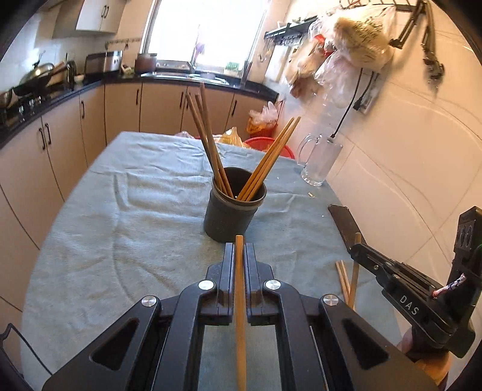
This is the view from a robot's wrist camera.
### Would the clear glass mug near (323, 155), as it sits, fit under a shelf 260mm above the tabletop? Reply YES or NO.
YES.

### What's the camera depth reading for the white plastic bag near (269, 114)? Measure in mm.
Roughly 1171mm.

